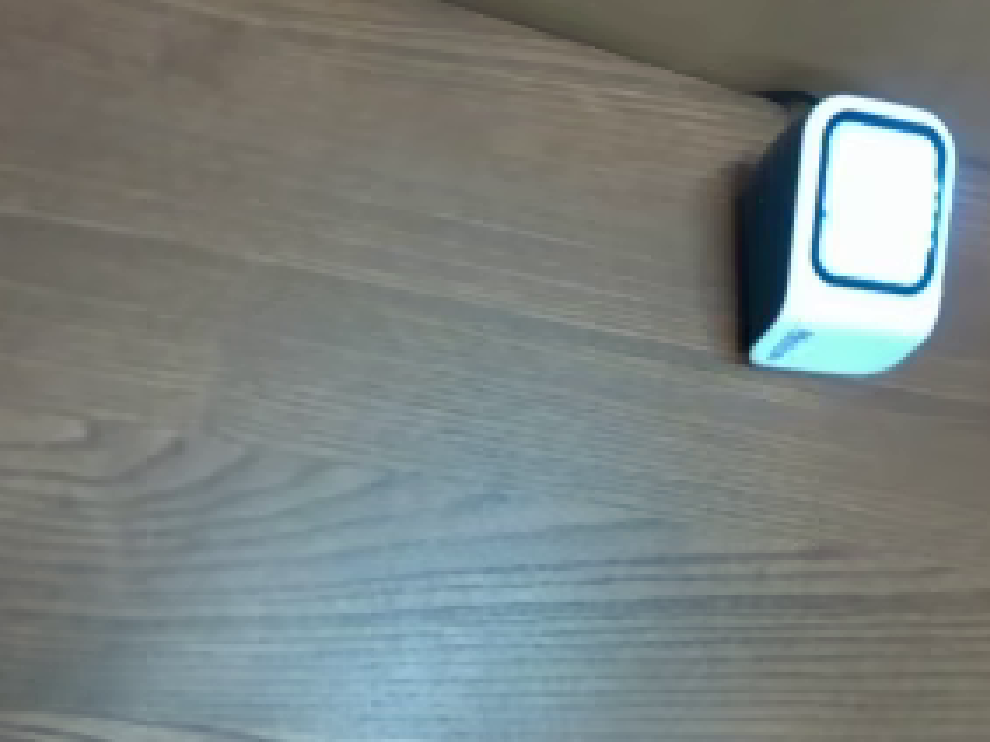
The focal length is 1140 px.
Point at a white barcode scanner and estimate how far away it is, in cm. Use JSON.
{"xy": [848, 197], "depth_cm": 55.4}
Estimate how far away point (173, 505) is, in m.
0.485
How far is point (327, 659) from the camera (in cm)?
49.6
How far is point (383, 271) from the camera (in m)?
0.542
